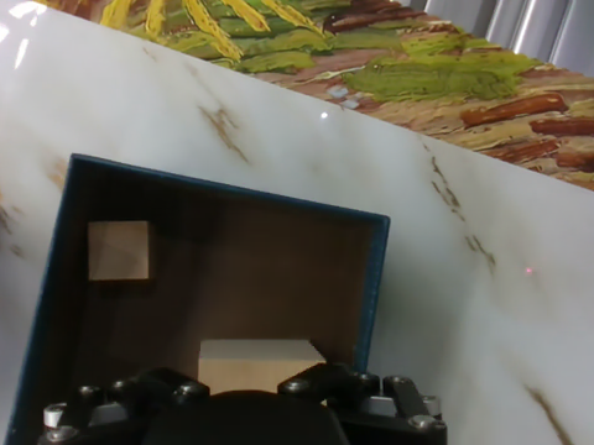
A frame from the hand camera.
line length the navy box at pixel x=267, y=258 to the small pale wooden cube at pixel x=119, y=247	8.3 cm
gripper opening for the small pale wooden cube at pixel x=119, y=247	3.1 cm
